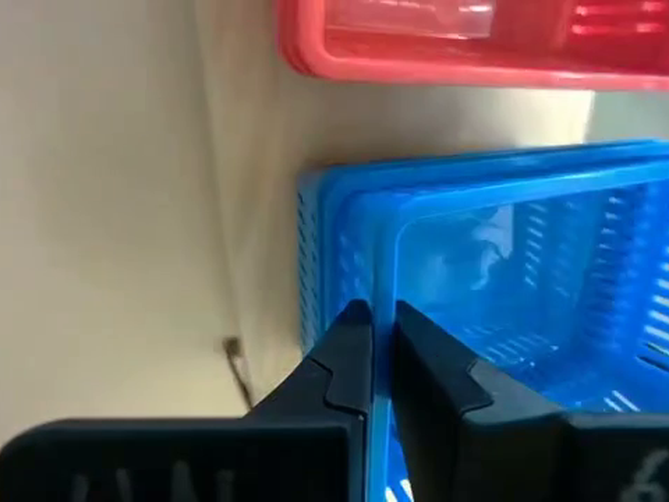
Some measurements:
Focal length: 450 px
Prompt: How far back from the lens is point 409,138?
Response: 0.218 meters

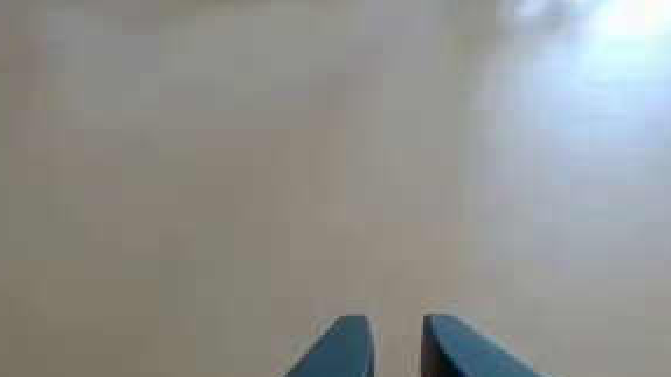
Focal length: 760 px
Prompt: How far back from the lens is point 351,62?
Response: 0.360 meters

